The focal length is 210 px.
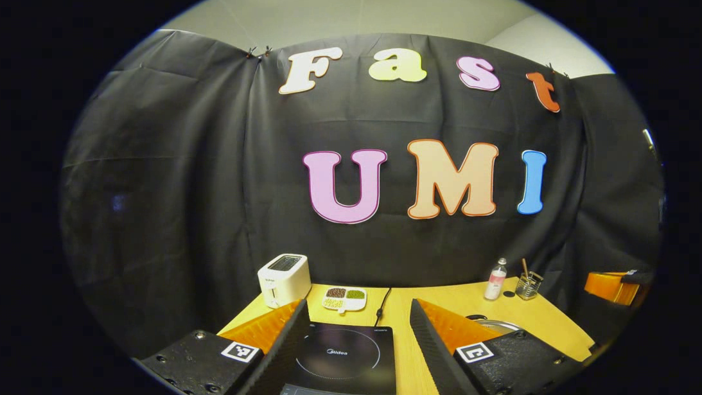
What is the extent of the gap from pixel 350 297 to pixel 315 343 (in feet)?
0.948

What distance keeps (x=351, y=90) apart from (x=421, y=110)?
26.1cm

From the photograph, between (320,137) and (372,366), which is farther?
(320,137)

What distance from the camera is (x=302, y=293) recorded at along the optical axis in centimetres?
63.9

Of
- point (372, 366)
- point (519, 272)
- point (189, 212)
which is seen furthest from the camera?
point (519, 272)

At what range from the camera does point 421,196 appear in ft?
2.173

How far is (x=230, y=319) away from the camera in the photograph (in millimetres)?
631

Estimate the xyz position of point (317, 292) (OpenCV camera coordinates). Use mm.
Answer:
(-132, 406, 696)

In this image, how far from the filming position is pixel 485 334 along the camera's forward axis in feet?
0.224

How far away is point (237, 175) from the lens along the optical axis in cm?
73.8

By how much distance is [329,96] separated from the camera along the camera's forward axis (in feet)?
2.197

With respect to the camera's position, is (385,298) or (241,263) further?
(241,263)

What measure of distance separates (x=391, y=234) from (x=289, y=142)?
530 millimetres

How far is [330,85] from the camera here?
2.183ft

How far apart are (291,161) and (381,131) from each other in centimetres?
33.9

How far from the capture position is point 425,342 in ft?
0.285

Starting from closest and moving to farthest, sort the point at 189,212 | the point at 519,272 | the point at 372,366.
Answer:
the point at 372,366, the point at 189,212, the point at 519,272

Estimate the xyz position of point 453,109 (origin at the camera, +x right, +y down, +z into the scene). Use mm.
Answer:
(365, -373, 618)

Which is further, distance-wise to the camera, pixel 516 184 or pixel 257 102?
pixel 257 102

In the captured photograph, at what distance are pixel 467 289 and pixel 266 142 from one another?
1.027 metres

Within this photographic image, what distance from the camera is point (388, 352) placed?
0.339 m

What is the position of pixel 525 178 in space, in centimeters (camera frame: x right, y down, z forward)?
(69.4, -10.4, 60.4)

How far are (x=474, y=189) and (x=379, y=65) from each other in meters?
0.636
